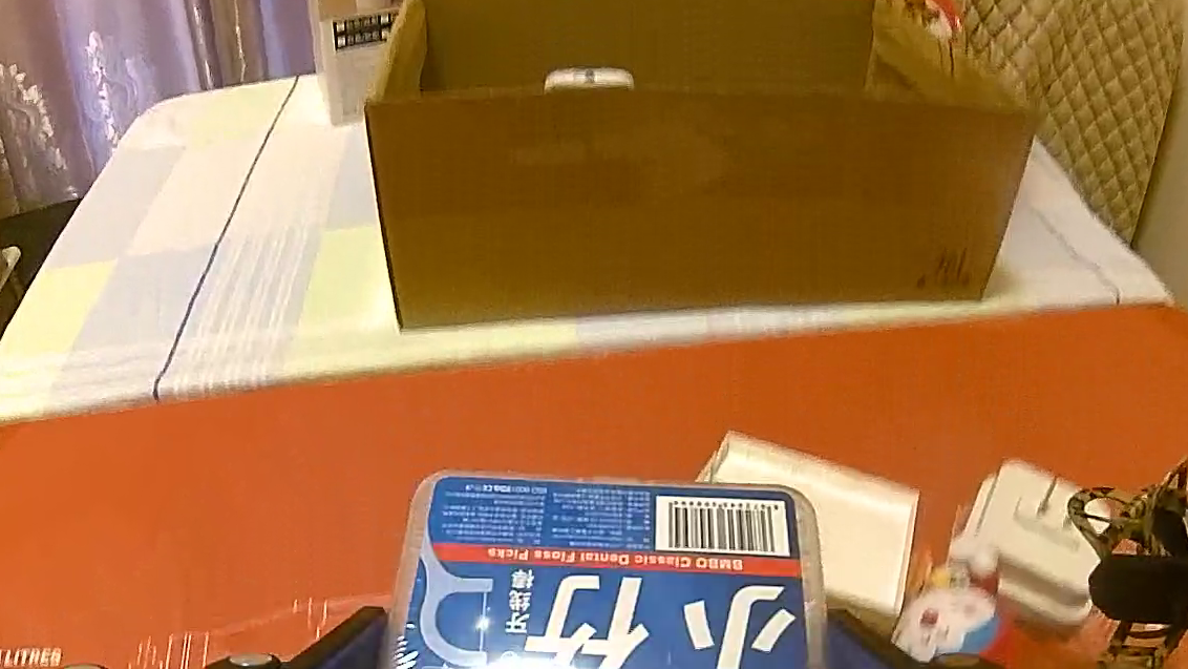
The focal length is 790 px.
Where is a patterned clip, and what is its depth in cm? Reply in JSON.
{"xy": [1136, 514], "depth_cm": 17.9}
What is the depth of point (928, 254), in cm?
39.6
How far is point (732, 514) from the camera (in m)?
0.15
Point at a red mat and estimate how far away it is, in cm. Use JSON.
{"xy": [207, 518], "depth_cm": 30.2}
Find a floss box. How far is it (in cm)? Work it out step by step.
Position in the image: (605, 608)
Endpoints: (389, 612), (828, 633)
Size in pixels = sqrt((828 - 389)**2 + (633 - 612)**2) = 440 px
Real size ~ 8.0 cm
Distance = focal length * real size / size in pixels = 790 * 8.0 / 440 = 14.4 cm
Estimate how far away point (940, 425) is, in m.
0.36
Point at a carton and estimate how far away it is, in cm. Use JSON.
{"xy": [698, 214], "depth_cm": 36.1}
